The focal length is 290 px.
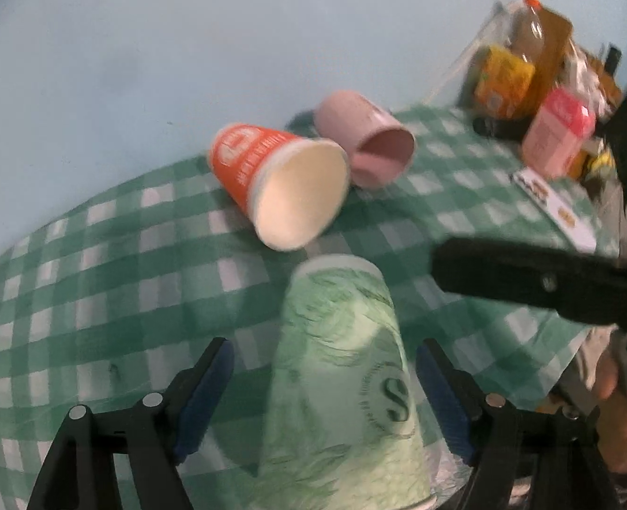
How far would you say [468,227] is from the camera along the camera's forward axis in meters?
0.257

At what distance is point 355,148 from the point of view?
0.229 m

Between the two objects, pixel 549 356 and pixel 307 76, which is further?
pixel 307 76

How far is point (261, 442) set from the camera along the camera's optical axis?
5.84 inches

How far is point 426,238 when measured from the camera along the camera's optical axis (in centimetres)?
24.5

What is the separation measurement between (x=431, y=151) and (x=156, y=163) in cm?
33.3

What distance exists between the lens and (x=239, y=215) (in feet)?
0.819

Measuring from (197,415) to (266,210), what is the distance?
0.142 metres

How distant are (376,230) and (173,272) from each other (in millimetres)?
175

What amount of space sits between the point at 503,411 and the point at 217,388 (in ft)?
0.300

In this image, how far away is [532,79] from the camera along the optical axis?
0.313 meters

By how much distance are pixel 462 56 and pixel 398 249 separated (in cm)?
38.2

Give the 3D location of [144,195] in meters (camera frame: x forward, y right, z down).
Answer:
(0.260, -0.177, -0.063)

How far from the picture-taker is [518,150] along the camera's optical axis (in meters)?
0.364

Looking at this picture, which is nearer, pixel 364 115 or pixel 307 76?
pixel 364 115

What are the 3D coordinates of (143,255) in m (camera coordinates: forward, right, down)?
(0.219, -0.147, -0.001)

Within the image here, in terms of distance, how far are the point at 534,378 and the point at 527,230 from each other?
0.170 metres

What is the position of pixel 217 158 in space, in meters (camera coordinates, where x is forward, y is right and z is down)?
(0.224, -0.081, -0.081)

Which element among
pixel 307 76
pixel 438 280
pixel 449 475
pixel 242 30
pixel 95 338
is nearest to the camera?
pixel 438 280

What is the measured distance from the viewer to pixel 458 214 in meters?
0.267

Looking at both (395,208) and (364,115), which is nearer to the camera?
(364,115)

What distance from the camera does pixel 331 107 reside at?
10.37 inches

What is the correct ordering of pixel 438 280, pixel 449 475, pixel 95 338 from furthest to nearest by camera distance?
pixel 95 338, pixel 449 475, pixel 438 280
